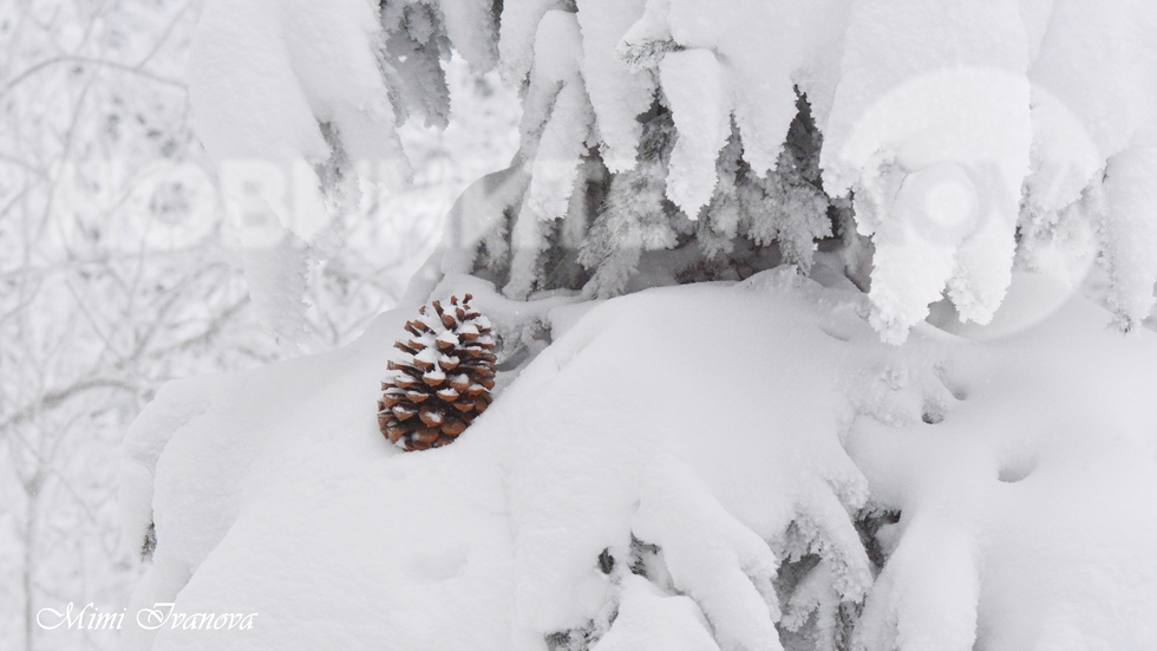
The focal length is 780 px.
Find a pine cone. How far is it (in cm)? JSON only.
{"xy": [438, 377], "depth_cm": 46.0}
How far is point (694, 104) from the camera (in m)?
0.38
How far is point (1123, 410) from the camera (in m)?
0.42
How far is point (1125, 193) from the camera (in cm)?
38.3
